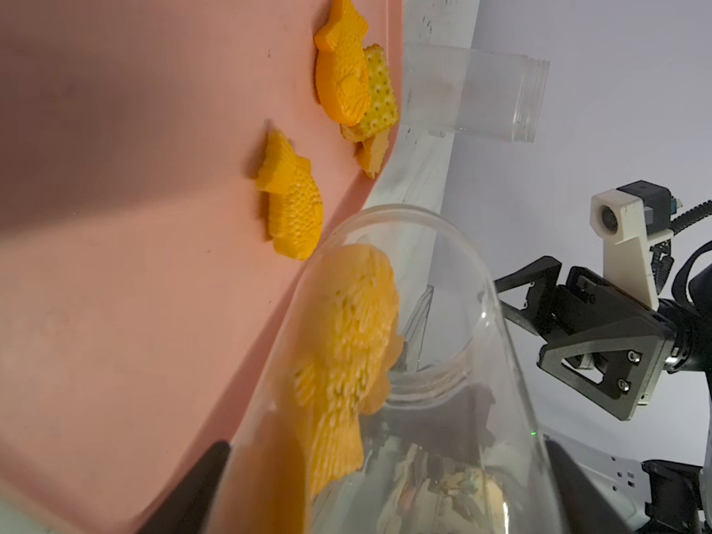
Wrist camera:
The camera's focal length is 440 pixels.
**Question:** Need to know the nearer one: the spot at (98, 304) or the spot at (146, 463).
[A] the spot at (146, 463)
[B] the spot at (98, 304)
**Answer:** B

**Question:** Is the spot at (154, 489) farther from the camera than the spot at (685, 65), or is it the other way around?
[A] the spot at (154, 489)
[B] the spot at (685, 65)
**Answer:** B

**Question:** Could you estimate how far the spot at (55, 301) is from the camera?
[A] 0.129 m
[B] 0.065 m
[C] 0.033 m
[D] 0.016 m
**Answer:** A

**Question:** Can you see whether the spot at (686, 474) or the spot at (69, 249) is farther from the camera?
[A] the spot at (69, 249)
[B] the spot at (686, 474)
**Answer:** B

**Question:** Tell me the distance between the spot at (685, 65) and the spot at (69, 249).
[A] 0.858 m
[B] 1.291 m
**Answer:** A

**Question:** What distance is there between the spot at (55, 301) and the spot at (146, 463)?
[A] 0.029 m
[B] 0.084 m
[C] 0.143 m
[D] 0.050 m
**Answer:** B

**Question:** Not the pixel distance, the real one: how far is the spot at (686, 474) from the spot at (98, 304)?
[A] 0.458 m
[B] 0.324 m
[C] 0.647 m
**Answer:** C

